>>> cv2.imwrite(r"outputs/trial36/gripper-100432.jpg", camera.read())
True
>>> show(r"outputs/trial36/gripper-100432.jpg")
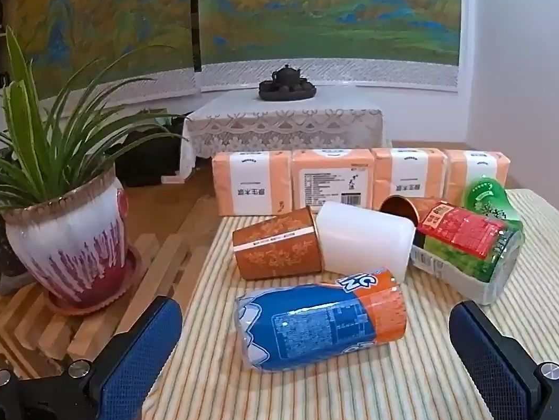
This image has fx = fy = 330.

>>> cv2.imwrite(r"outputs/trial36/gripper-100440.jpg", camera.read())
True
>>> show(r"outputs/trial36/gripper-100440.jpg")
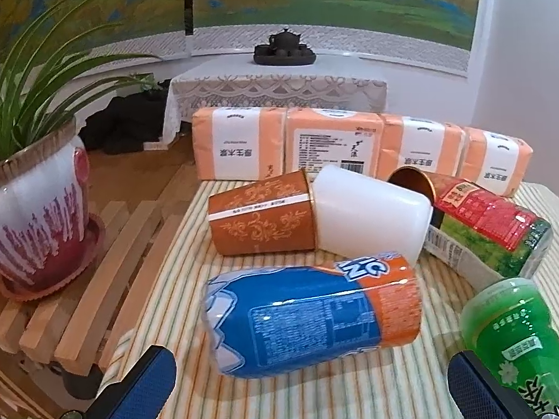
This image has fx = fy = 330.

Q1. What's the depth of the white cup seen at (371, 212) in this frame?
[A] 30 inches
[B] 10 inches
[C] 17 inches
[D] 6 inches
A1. B

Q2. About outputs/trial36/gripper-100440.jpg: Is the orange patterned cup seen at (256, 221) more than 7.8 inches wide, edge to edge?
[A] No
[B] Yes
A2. A

